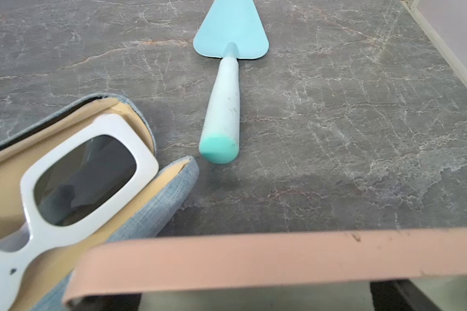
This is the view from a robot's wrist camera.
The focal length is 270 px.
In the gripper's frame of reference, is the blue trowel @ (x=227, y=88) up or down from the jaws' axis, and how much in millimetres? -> 19 mm up
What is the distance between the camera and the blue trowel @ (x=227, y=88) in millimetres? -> Roughly 208 mm
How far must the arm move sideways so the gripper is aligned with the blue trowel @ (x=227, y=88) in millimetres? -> 21 mm left
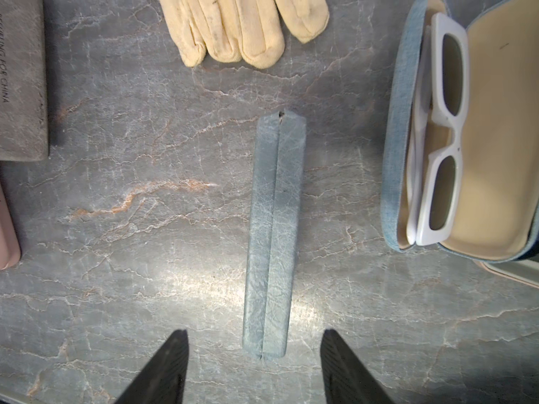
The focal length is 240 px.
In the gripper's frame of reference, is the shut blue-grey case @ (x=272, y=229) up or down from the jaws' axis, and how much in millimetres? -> 4 mm up
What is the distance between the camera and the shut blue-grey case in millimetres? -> Roughly 162 mm
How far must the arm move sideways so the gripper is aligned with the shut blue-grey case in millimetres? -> 13 mm right
